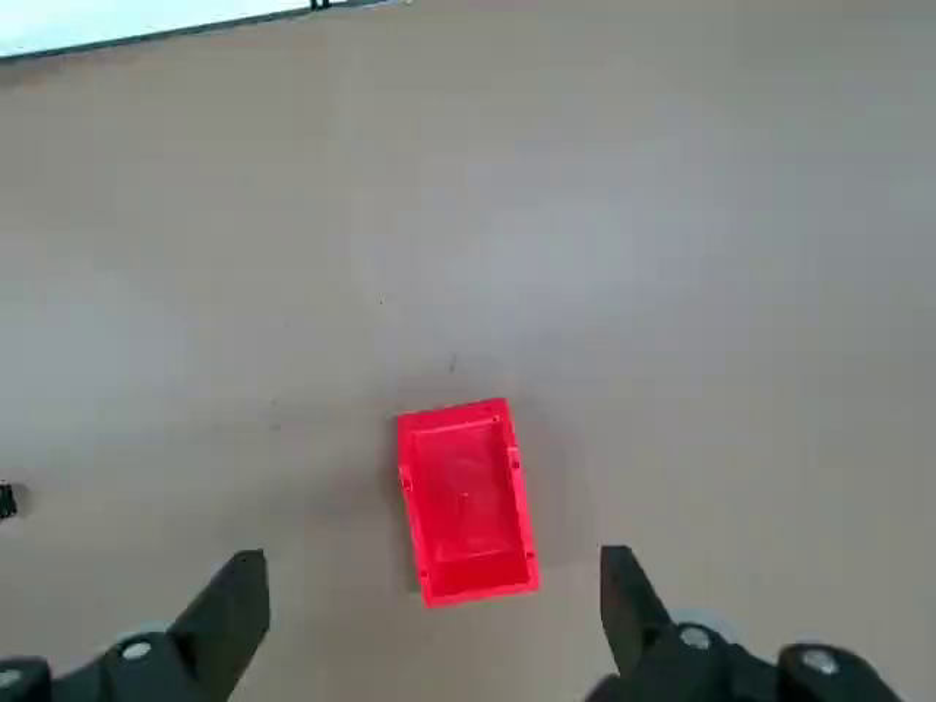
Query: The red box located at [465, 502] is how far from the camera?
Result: 59.2 centimeters
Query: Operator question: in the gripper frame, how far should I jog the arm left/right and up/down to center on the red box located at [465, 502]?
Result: 0.3 centimeters to the right; 15.1 centimeters down
